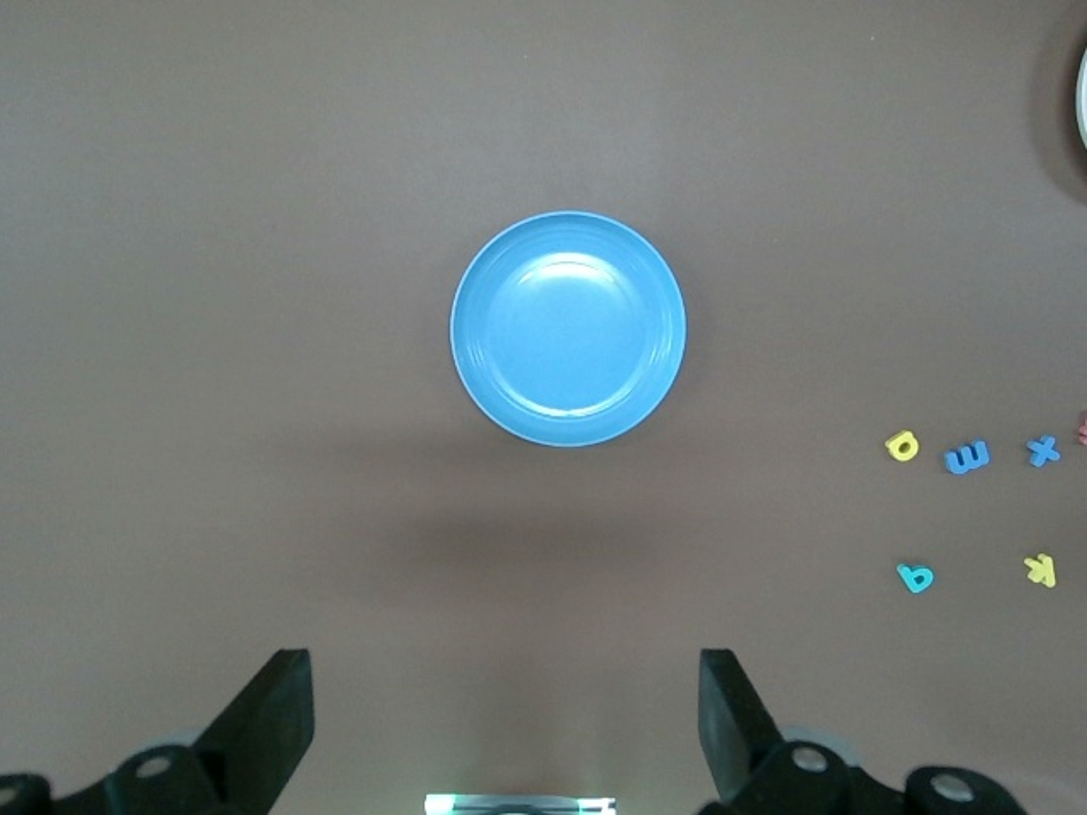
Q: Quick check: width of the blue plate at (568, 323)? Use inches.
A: 7.8 in
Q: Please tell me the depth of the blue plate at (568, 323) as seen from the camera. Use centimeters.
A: 56.9 cm
